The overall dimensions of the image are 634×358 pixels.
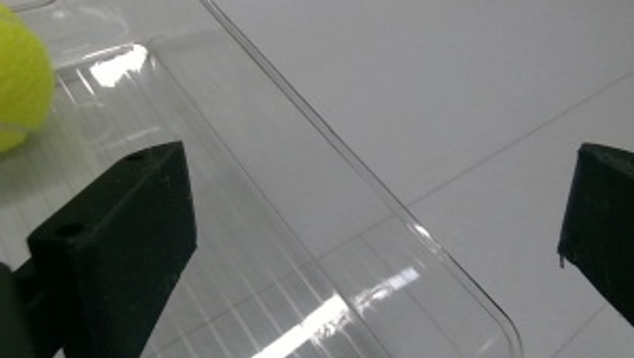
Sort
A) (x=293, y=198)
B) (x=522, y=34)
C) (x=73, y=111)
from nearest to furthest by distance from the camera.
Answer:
(x=293, y=198) < (x=73, y=111) < (x=522, y=34)

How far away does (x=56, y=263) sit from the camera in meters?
0.068

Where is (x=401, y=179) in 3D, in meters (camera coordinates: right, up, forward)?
(0.043, 0.000, 0.232)

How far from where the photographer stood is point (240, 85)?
26.4cm

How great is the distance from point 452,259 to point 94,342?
0.164m

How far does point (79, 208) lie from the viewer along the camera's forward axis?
0.075 metres

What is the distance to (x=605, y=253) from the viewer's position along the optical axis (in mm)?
82

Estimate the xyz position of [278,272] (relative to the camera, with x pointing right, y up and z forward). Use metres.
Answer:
(-0.016, -0.039, 0.192)

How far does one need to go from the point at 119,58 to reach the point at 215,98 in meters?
0.062

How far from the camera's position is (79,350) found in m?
0.072

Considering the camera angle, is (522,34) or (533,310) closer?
(533,310)

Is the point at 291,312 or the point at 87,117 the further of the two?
the point at 87,117

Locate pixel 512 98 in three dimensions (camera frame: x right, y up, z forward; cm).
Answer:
(12.3, 5.0, 28.4)

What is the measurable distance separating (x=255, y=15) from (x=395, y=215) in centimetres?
17.2

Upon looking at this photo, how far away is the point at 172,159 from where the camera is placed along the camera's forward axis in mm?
93

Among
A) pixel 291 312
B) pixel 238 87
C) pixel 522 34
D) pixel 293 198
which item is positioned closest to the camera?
pixel 291 312

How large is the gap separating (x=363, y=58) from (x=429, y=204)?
0.114 m

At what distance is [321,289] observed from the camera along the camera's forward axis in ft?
0.620

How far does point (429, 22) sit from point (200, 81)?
0.549 ft

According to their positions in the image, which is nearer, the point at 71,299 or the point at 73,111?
the point at 71,299

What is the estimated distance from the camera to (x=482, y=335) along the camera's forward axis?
0.182 m

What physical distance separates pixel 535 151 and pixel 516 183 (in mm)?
31

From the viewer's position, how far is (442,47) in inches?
12.17
